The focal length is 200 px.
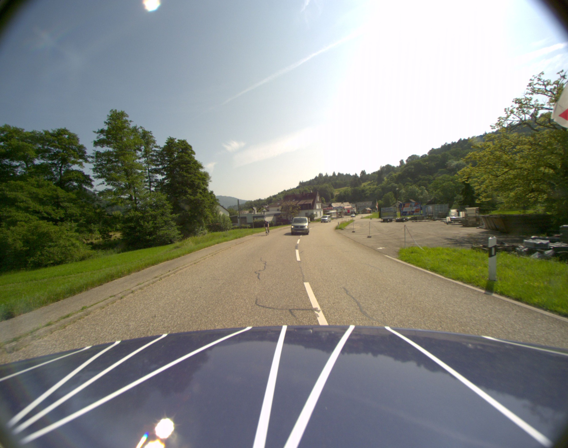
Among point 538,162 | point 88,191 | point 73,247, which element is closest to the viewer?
point 538,162

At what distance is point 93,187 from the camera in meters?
27.5

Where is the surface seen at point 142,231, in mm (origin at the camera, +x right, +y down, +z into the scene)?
(-21495, 791, 30028)

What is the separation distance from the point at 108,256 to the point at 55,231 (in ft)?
25.7

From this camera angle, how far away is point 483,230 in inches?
738

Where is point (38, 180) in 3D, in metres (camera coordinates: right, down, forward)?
(-27.21, -5.01, 22.03)

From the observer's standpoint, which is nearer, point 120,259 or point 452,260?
point 452,260

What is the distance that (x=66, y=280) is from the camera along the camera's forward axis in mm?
13872

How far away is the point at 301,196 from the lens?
7449cm

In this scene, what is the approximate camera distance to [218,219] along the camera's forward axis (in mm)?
62262

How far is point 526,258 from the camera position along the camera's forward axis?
681 cm

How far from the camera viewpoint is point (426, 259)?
8.11m

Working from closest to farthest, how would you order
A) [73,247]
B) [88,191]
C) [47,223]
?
[47,223], [73,247], [88,191]

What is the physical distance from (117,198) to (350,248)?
32.1 meters

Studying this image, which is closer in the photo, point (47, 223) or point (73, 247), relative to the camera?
point (47, 223)

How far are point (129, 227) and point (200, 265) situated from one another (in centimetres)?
3393

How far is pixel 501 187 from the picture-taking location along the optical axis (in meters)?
16.6

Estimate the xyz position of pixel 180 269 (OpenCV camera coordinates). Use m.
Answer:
(-3.69, 1.51, 7.01)

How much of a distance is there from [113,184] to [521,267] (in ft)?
136

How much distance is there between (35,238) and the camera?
61.2 feet

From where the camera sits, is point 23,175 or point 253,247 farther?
point 23,175

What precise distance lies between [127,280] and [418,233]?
2157 centimetres

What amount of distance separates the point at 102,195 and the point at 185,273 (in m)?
29.8
